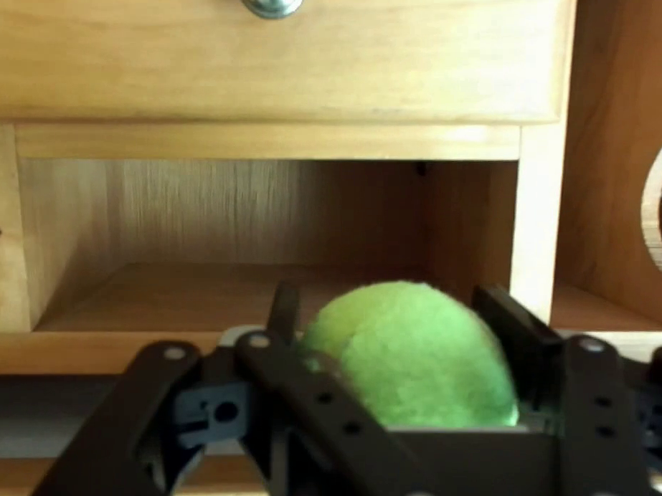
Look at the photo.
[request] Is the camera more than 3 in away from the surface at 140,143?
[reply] yes
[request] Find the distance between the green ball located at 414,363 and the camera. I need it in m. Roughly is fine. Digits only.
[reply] 0.13
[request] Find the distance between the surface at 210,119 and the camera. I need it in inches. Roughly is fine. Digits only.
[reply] 7
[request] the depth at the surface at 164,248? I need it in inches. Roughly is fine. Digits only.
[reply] 13
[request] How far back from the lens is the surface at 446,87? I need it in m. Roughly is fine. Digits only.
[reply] 0.19
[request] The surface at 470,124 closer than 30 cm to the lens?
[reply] yes
